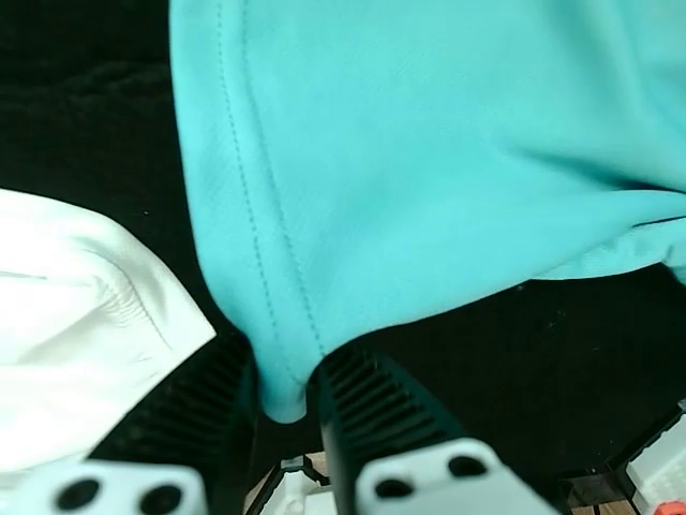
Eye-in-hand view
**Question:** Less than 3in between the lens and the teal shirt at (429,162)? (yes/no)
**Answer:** no

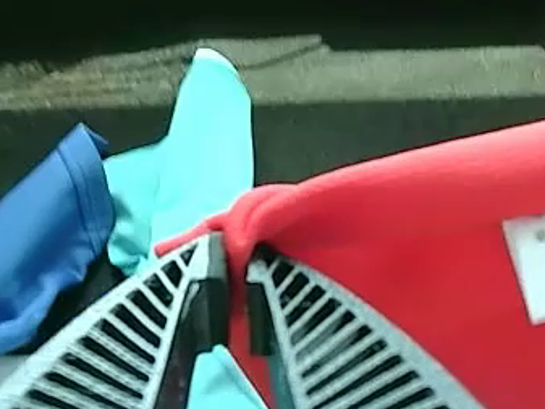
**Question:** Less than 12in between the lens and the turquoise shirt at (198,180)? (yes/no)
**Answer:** no

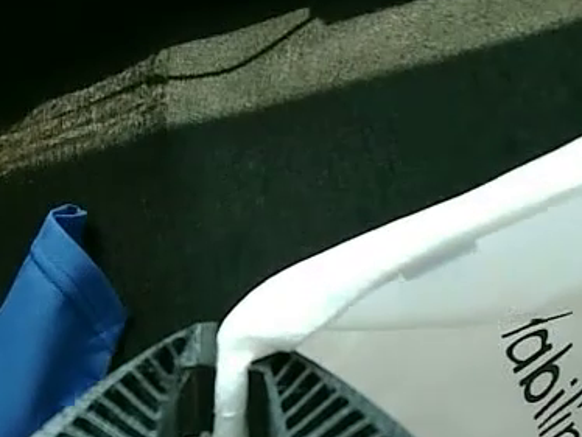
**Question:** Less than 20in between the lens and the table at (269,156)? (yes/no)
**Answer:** yes

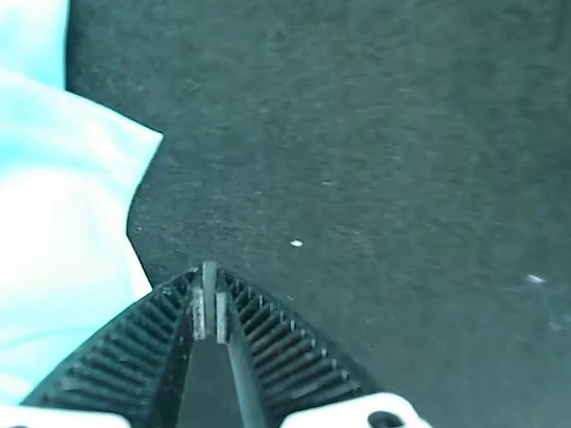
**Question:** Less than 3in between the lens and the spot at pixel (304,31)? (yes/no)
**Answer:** no

